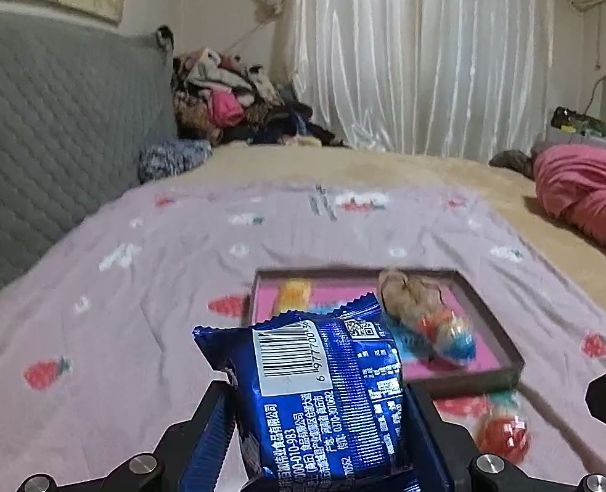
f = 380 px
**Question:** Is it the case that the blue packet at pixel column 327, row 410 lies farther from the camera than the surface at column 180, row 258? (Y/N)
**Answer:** N.

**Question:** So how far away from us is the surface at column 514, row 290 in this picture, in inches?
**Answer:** Around 21.7 in.

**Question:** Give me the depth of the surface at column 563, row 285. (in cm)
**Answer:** Around 57.0 cm.

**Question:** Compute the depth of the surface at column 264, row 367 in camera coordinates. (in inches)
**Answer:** Around 4.1 in.

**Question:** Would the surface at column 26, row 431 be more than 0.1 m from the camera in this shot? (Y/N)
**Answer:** Y.

